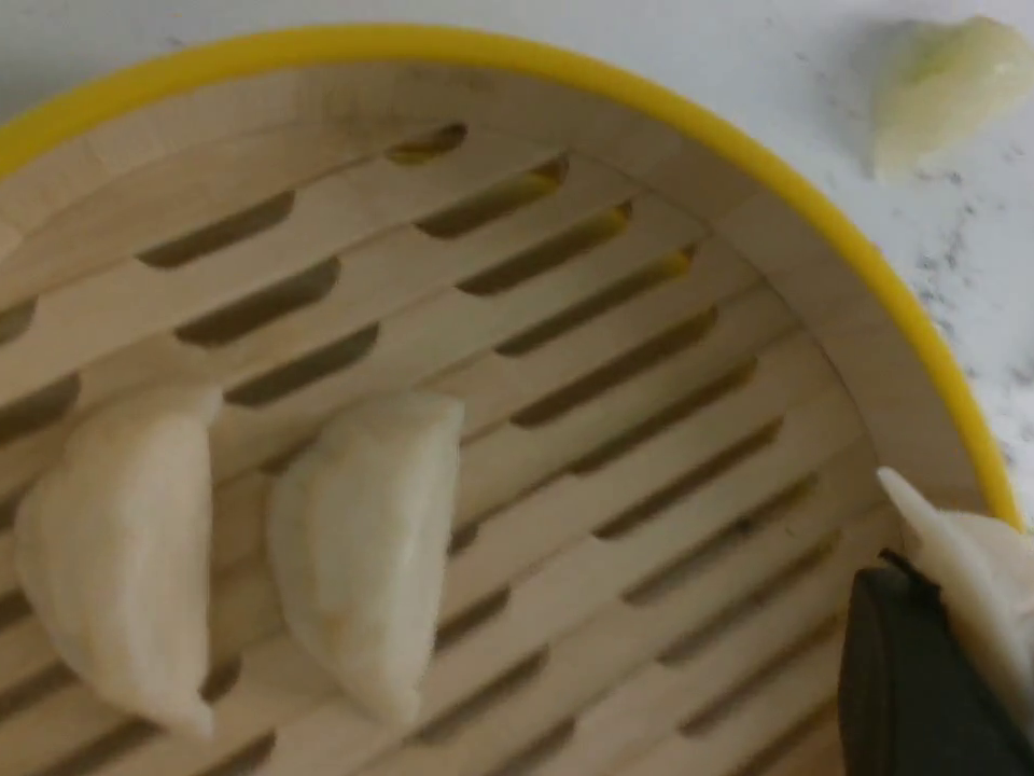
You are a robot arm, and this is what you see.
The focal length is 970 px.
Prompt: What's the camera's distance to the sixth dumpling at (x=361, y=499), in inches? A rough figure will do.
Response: 7 inches

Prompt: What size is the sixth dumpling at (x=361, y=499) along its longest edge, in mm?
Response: 53 millimeters

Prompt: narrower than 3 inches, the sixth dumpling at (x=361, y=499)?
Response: yes

